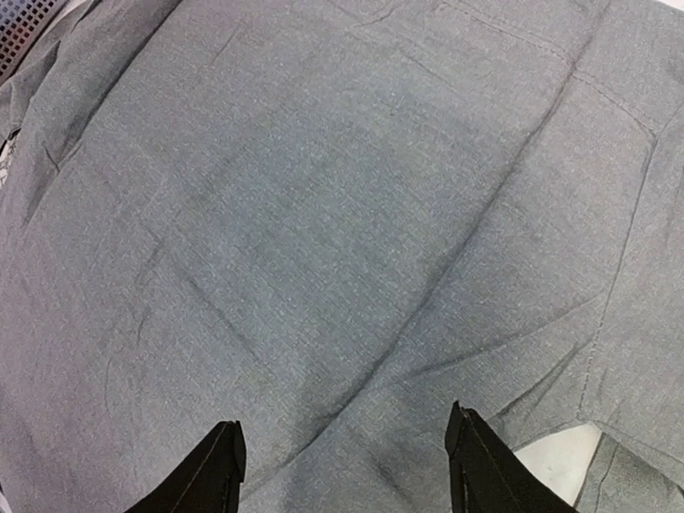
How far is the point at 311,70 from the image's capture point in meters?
0.181

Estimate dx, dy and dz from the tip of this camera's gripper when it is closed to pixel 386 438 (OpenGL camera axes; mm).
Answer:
(20, -21, -38)

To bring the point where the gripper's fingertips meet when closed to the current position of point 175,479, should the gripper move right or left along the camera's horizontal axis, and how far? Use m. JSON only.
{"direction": "left", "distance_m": 0.035}

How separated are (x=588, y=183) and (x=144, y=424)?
25.1 centimetres

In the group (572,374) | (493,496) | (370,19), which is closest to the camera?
(493,496)

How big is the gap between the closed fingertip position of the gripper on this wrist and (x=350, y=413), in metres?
0.047

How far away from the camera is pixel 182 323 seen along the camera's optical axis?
0.171 metres

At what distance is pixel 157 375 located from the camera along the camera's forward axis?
169 mm

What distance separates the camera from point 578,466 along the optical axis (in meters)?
0.114

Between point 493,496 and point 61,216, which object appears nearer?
point 493,496

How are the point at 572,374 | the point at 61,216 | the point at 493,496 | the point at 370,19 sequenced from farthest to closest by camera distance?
the point at 61,216
the point at 370,19
the point at 572,374
the point at 493,496

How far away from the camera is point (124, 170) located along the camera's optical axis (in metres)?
0.203

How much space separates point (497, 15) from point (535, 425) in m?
0.209

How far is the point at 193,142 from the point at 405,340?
152mm

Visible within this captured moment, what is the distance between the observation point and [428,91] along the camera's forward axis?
16.2 cm

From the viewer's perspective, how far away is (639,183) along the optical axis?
0.129 metres

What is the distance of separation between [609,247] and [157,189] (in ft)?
0.758

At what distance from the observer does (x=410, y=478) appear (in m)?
0.126

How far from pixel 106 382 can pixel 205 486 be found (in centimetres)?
15.2

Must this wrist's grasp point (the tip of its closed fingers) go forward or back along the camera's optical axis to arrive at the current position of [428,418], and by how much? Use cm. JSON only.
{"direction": "forward", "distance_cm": 3.6}

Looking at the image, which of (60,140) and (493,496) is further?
(60,140)

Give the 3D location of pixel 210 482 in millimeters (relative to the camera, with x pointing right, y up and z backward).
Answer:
(-28, -53, -70)

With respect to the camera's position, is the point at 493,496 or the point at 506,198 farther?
the point at 506,198

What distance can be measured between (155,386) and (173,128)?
5.79 inches

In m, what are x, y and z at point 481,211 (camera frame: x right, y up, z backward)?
(0.062, 0.018, -0.144)

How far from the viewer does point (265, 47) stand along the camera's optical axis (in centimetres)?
19.3

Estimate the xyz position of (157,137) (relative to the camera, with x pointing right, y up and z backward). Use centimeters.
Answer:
(-10.7, 7.1, -20.1)
